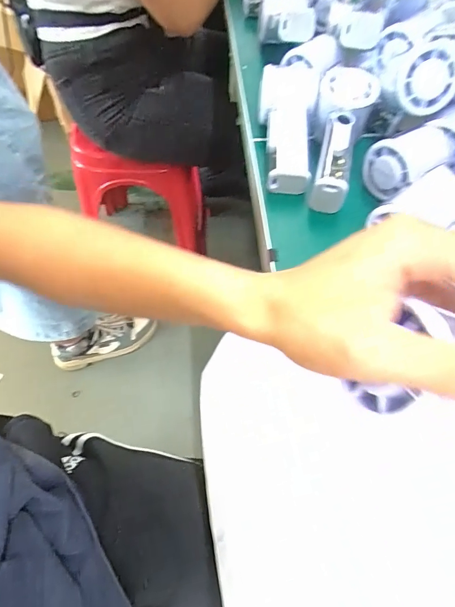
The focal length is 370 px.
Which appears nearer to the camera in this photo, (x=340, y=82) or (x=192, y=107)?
(x=340, y=82)

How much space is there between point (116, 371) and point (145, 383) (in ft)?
0.297

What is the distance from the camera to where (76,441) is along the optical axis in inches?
16.49

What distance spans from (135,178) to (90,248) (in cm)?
71.3

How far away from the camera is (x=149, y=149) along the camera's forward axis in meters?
0.813

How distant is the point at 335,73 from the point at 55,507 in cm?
48.9

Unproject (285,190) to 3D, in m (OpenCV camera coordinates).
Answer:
(0.059, -0.115, 0.378)

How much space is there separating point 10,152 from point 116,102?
386mm

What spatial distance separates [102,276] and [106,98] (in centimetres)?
61.2

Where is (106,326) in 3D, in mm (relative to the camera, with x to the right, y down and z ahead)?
(-326, 63, 1004)

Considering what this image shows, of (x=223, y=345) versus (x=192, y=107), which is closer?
(x=223, y=345)

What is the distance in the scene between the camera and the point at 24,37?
0.725 meters

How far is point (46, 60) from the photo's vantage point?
68.5cm

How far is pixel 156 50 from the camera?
720 mm

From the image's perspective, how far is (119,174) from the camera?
2.887 feet

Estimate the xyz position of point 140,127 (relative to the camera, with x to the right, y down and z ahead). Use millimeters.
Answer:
(-176, -353, 747)

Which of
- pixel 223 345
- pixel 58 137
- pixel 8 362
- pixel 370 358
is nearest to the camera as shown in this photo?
pixel 370 358

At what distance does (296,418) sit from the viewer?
1.110 feet

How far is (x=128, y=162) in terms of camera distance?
2.801 ft

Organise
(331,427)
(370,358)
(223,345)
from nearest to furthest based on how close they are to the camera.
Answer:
(370,358), (331,427), (223,345)

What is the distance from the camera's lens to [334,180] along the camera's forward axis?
337 millimetres

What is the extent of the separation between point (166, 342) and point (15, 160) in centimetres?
72.6
